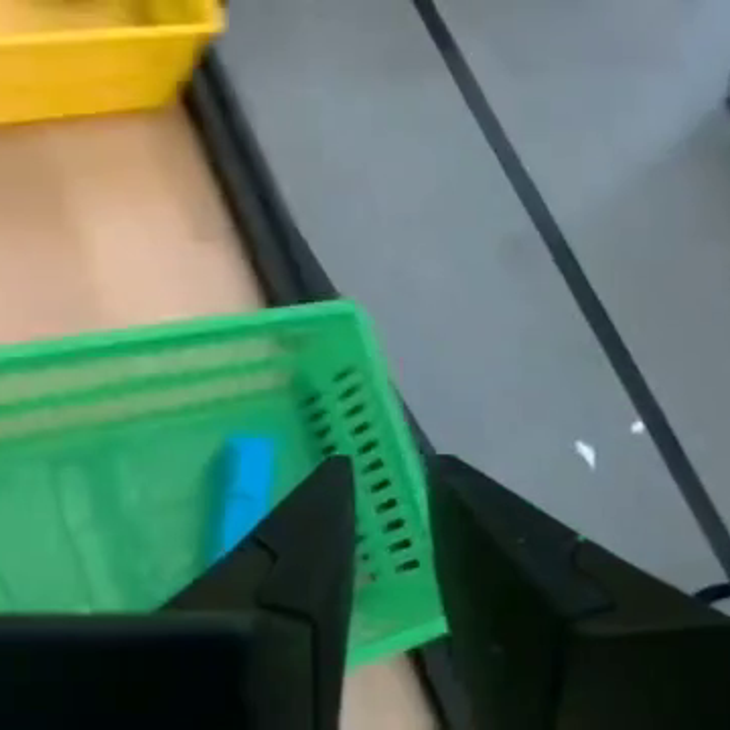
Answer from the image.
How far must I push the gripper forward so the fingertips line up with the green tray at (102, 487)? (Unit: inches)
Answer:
around 3.7 inches
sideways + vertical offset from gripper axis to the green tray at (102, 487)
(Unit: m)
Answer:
left: 0.085 meters, down: 0.058 meters
